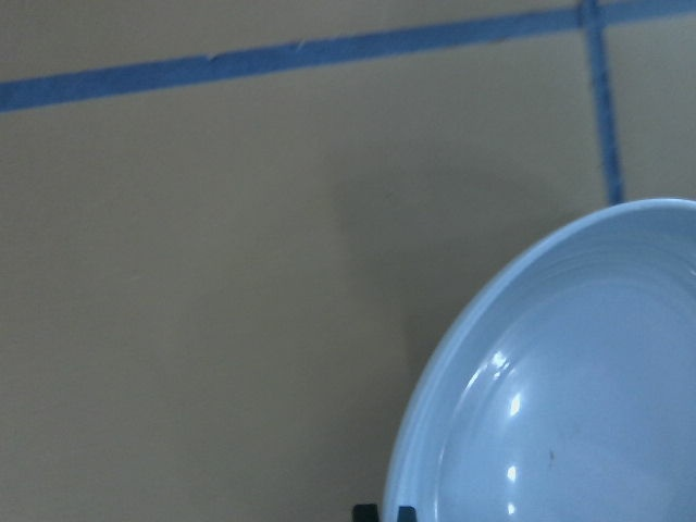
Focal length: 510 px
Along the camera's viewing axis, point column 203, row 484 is nineteen centimetres out.
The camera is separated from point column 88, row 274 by eighteen centimetres.
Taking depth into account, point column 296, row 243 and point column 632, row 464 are sixteen centimetres apart.
